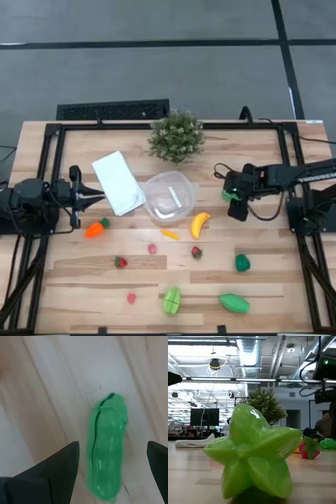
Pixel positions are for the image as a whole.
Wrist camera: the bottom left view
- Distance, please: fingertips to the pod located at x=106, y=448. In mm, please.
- About 6 millimetres
